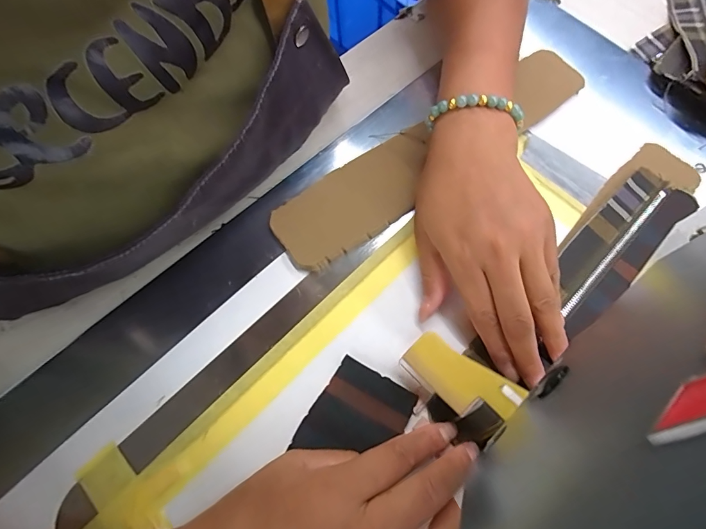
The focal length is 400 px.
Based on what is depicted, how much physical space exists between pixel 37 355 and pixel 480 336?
297 millimetres

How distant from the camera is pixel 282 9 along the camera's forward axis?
22.4cm

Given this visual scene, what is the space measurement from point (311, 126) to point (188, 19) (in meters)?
0.104

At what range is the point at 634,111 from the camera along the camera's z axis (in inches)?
13.52

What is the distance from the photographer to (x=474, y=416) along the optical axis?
226 mm

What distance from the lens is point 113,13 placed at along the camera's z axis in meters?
0.179

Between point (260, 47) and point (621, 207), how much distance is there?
0.273 meters

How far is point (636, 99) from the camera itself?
340mm

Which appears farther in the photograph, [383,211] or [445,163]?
[383,211]

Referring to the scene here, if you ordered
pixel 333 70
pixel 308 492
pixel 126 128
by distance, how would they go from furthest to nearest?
pixel 333 70 > pixel 126 128 > pixel 308 492

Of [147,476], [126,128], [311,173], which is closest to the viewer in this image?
[126,128]

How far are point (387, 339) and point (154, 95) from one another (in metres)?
0.192

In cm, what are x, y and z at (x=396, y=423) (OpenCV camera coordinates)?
(2.8, 9.7, 24.2)

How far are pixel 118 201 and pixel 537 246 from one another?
0.771 ft

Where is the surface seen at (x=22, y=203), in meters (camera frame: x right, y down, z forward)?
(-0.154, -0.029, 0.200)

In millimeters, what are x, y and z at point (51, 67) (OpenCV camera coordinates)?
(-128, -85, 181)

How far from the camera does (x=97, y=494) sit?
0.236 meters

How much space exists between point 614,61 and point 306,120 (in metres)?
0.302

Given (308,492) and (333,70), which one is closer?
(308,492)

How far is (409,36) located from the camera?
370mm

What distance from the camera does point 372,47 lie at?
0.373 metres

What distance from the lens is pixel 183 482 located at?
0.236 m

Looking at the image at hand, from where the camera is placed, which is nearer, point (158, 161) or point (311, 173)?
point (158, 161)
